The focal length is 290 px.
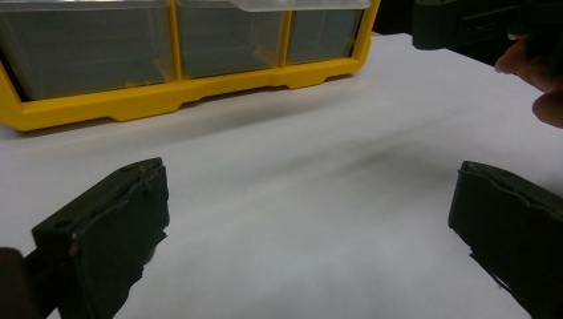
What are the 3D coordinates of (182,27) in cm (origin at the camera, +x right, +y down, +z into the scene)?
(-8.7, -11.7, 25.2)

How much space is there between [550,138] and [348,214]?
310 mm

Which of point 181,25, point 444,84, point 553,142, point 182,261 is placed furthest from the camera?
point 444,84

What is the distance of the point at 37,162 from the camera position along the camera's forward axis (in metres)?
0.21

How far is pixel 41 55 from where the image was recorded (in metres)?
0.21

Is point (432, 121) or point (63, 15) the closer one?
point (63, 15)

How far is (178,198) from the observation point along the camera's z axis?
19.9 centimetres

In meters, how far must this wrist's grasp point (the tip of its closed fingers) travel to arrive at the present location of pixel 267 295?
0.08

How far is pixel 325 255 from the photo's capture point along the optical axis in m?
0.18

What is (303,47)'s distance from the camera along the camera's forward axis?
34.1 centimetres

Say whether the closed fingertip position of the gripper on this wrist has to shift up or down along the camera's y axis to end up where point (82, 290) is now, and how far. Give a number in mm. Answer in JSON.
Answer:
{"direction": "down", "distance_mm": 17}

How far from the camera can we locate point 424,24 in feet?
0.47

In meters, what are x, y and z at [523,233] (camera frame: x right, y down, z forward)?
(0.053, 0.016, 0.063)

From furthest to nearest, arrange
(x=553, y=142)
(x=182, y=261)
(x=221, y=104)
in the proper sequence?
(x=553, y=142) → (x=221, y=104) → (x=182, y=261)

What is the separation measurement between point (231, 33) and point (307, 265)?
22.6 cm

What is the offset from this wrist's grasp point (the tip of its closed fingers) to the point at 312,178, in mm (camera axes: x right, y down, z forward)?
(16, 8, 120)

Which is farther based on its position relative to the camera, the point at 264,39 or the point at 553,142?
the point at 553,142

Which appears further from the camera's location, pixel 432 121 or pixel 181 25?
pixel 432 121

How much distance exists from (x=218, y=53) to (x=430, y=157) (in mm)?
233

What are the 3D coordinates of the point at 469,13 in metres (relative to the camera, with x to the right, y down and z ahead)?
(0.091, -0.071, 0.138)

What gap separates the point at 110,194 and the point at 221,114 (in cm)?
23.3

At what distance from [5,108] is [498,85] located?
61.0cm

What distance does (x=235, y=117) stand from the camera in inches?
11.32

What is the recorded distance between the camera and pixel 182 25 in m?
0.25

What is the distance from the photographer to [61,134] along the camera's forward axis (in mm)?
233

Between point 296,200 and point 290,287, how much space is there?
0.220ft

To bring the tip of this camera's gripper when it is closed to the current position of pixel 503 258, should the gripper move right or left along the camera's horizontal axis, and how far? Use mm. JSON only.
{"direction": "right", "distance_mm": 44}
